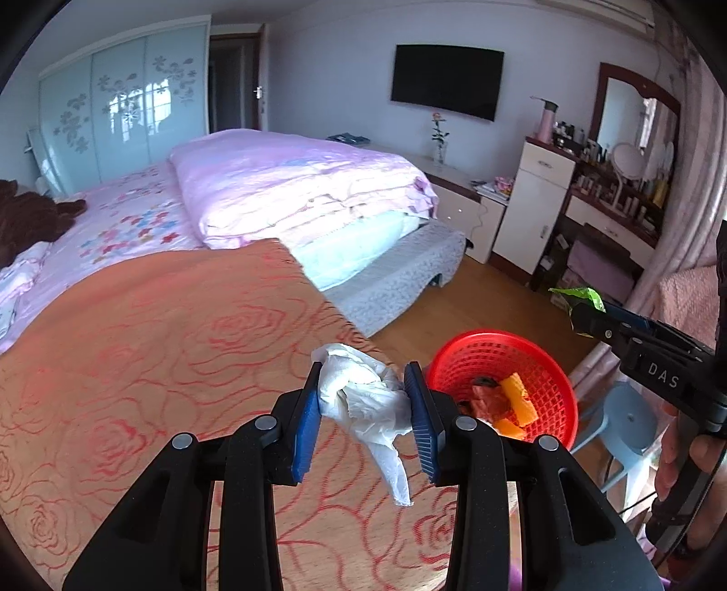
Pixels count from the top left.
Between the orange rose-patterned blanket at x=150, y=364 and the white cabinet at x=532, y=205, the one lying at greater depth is the white cabinet.
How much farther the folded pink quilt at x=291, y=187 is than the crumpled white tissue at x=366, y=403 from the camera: 58.4 cm.
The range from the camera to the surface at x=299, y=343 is 25.4 cm.
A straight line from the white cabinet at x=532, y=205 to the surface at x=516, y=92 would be 82.0 cm long.
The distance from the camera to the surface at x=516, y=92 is 117.8 cm.
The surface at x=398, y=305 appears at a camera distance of 105.8 cm.
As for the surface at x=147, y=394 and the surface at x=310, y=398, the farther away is the surface at x=147, y=394.
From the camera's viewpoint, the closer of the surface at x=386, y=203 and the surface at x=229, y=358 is the surface at x=229, y=358.
